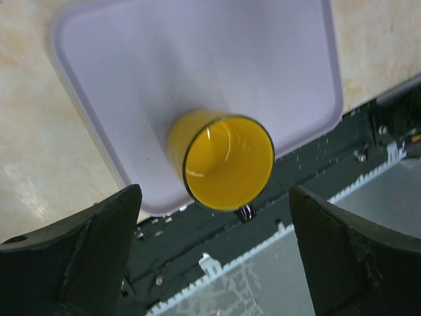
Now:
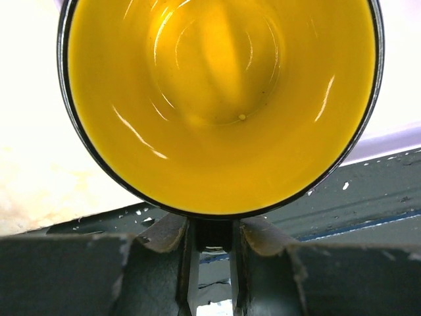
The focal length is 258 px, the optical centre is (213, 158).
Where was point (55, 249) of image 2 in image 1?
on the gripper
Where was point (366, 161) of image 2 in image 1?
hidden
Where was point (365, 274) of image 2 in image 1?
on the gripper
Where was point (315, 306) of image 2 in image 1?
on the gripper
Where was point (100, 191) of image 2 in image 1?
hidden
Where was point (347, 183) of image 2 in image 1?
hidden
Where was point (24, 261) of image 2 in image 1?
on the gripper
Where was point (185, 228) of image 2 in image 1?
on the gripper
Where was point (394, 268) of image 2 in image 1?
on the gripper
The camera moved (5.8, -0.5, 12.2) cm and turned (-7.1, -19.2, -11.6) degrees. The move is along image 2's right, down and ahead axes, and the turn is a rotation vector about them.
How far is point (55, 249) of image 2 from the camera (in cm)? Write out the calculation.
Same point in image 1: it moves with the camera, so can't triangulate
Estimated depth ≈ 3.4 cm
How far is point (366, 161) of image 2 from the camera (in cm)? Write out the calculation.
Same point in image 1: hidden, so can't triangulate
Estimated depth ≈ 18.0 cm
